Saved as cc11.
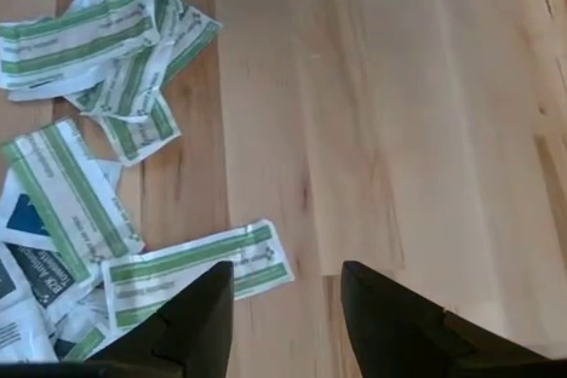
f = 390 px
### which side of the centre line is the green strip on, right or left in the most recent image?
left

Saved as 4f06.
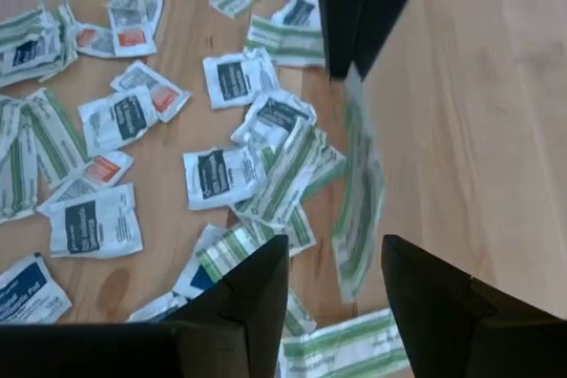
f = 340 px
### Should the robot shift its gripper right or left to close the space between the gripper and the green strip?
right

